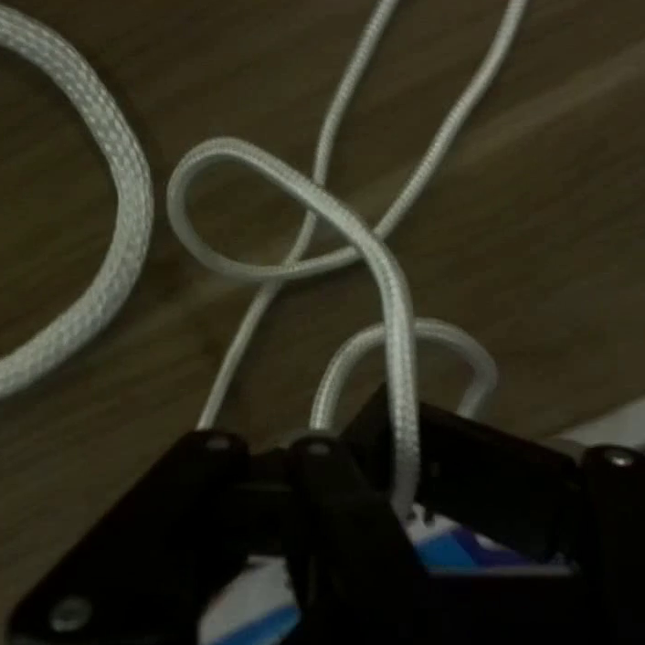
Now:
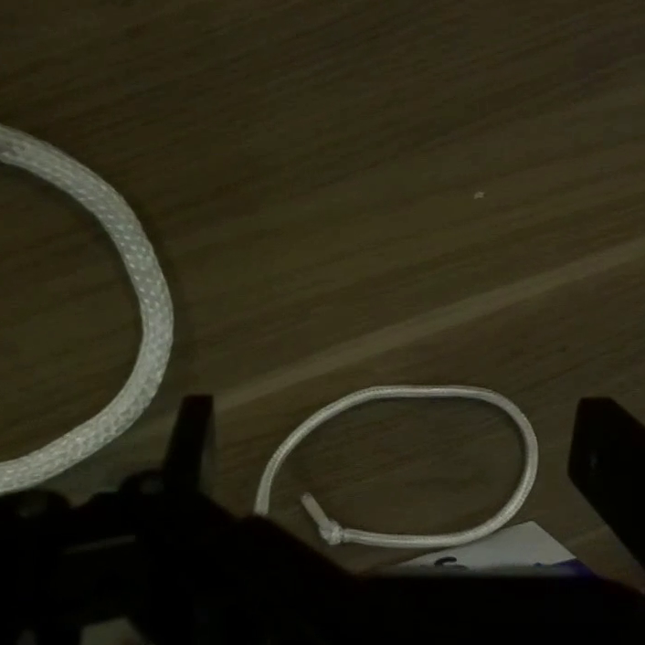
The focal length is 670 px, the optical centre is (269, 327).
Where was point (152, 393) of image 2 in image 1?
[136, 263]
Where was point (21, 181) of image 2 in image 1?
out of view
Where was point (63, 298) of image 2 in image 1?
[28, 175]
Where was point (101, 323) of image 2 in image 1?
[75, 200]
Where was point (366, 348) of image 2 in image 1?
[388, 192]
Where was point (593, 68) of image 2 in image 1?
out of view
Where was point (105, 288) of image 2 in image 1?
[72, 157]
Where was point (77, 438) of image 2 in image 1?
[59, 325]
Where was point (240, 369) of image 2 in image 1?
[242, 236]
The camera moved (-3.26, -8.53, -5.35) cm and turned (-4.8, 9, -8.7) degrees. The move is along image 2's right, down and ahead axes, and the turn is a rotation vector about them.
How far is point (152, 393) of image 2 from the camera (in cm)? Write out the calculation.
In image 1: (136, 263)
Lens distortion: small
Corrected for the turn = (136, 263) rotated by (4.8, -9, 8.7) degrees = (36, 173)
Disparity in y = 173 - 393 = -220 px
Pixels from centre = 173 - 327 = -154 px
Depth = (focal length * move down - pixels from centre * move ahead) / disparity = (670 * (-8.53) - (-154) * (-5.35)) / (-220) = (-5715.1 - 823.9) / (-220) = -6539 / (-220) = 29.7 cm
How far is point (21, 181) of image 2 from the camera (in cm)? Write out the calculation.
In image 1: out of view, so can't triangulate
Depth: about 27.8 cm
